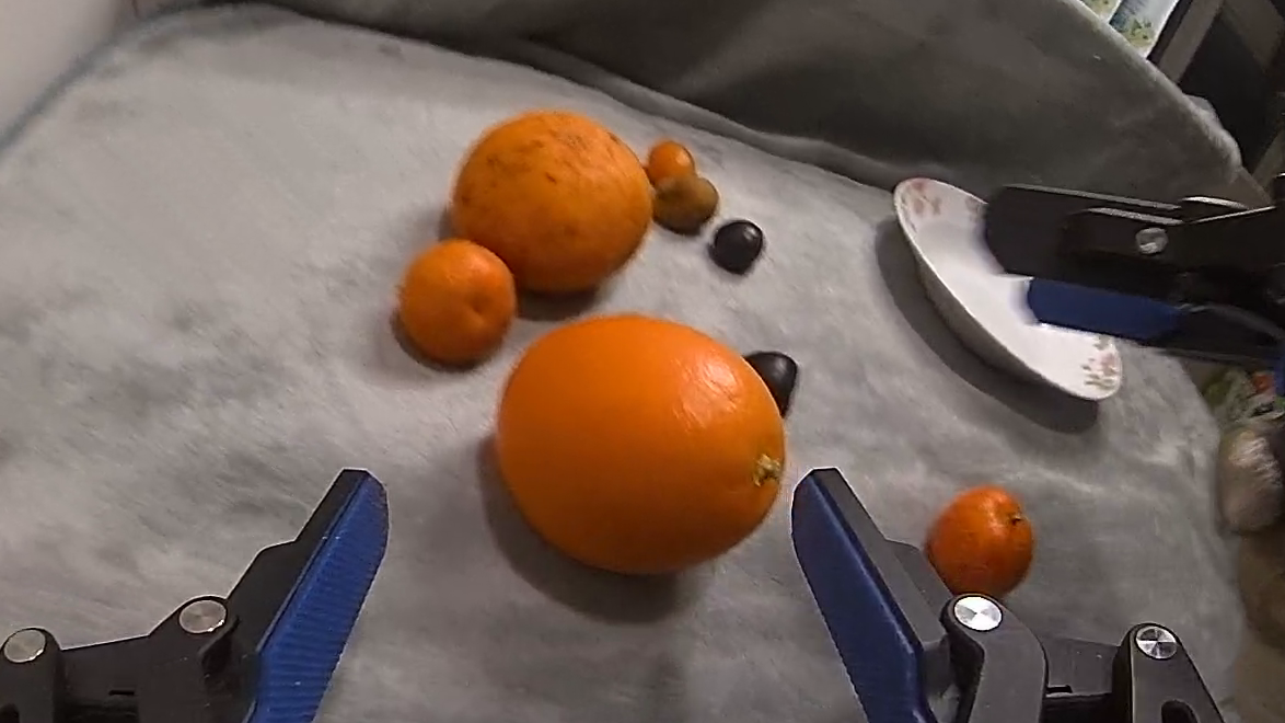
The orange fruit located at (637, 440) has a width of 0.07 m.
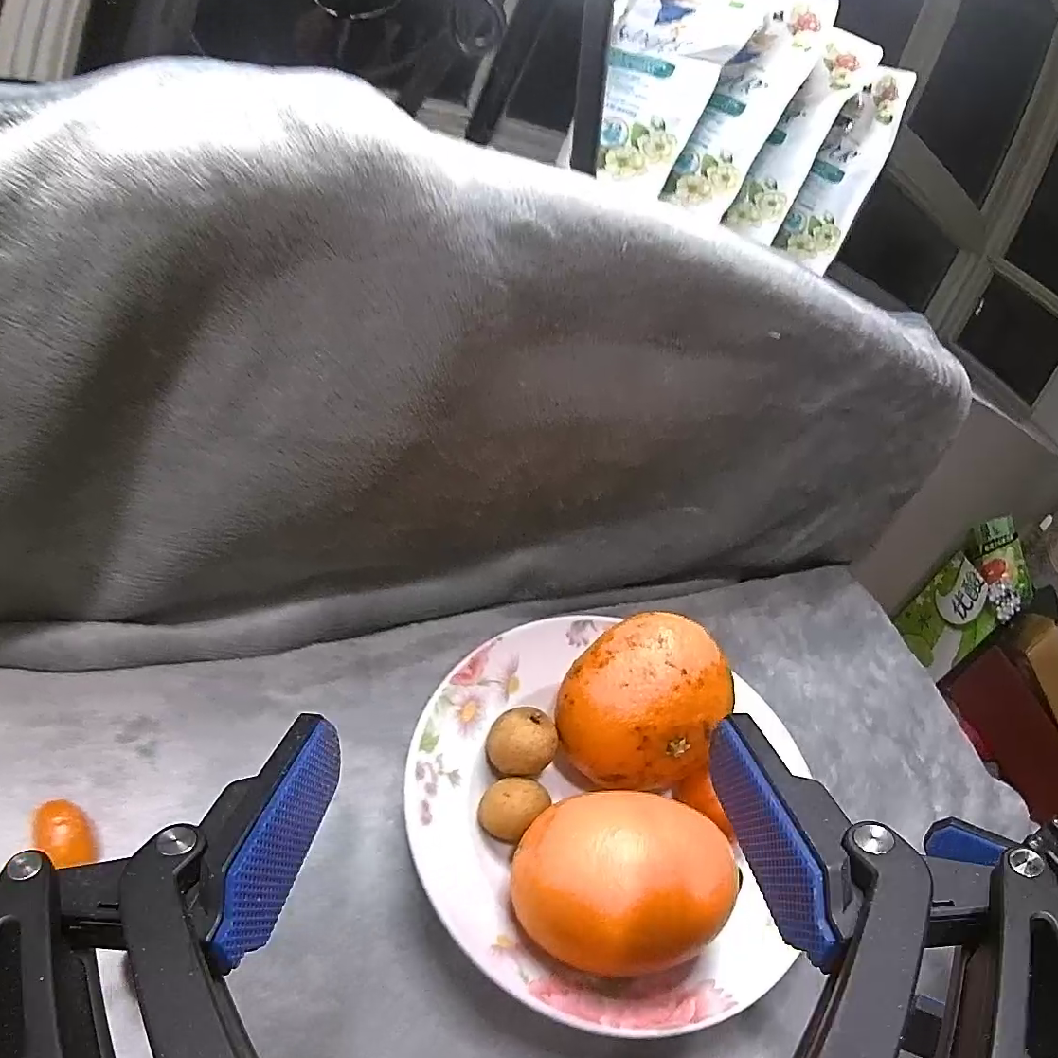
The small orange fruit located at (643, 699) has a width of 0.07 m.
